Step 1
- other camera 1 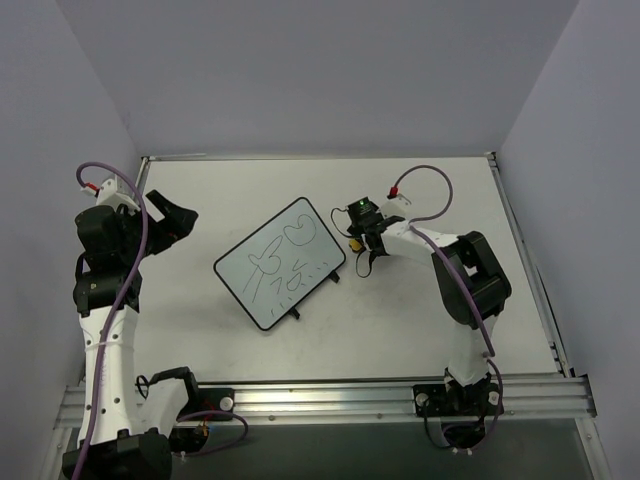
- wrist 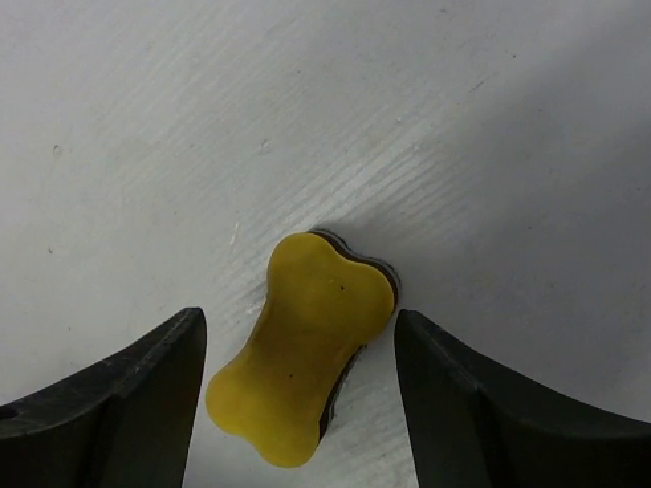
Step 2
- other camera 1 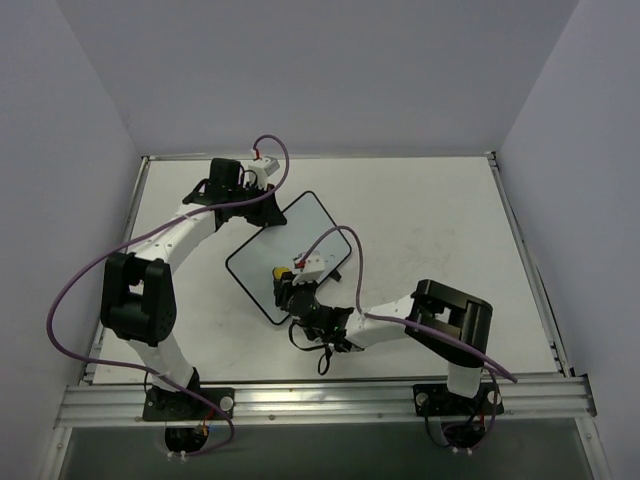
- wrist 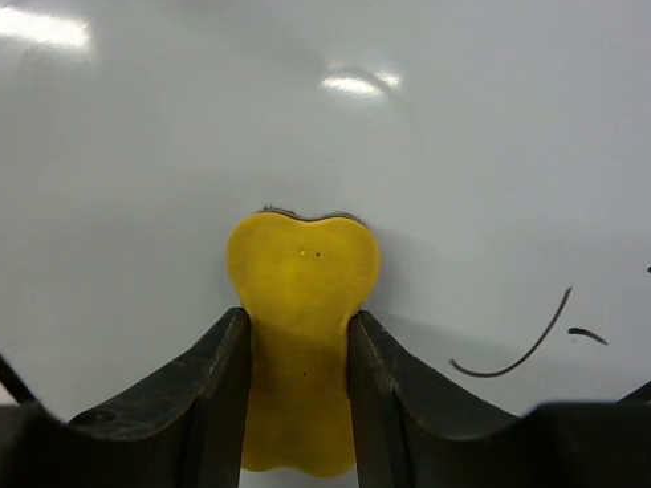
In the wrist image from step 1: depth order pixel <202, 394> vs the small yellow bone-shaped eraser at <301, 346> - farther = Pixel <202, 394>
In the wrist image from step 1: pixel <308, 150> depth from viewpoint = 16.6 centimetres
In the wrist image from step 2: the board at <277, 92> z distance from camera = 15.0 centimetres
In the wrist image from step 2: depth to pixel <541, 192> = 15.5 centimetres
